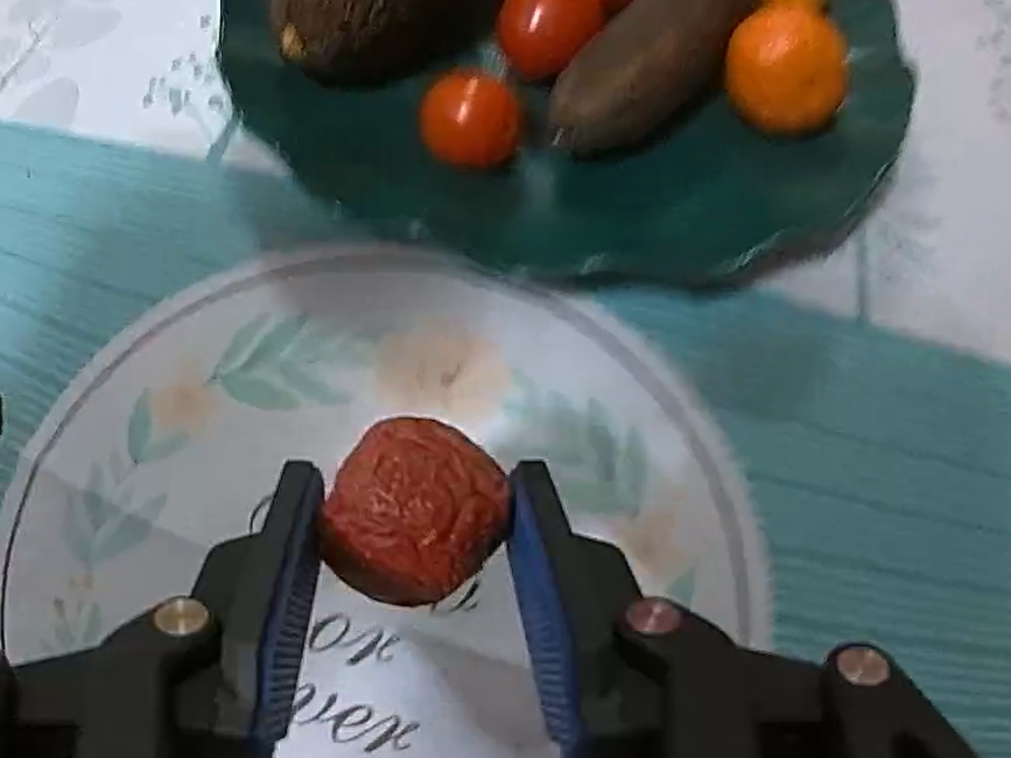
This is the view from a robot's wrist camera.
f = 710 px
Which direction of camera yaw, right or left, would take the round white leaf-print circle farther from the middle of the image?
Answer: right
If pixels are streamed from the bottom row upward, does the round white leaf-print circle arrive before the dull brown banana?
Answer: yes
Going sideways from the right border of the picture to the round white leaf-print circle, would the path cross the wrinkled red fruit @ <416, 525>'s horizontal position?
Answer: yes
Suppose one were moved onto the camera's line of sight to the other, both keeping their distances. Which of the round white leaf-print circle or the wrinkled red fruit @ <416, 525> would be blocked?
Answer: the round white leaf-print circle
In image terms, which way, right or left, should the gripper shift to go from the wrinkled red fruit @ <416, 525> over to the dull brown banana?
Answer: right
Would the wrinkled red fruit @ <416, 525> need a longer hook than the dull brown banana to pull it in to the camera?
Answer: no
